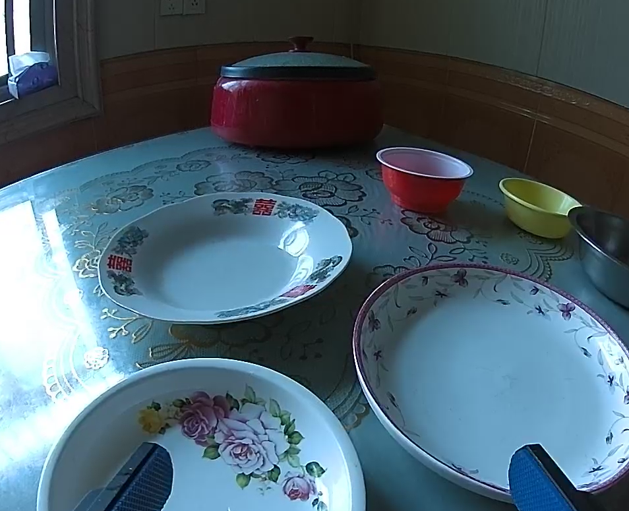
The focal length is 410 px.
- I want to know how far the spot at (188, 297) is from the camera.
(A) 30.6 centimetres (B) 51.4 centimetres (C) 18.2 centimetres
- A
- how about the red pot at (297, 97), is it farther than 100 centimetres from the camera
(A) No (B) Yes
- A
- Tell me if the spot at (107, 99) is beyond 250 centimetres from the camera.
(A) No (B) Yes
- A
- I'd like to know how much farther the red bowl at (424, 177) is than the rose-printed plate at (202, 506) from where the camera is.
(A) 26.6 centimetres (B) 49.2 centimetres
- A
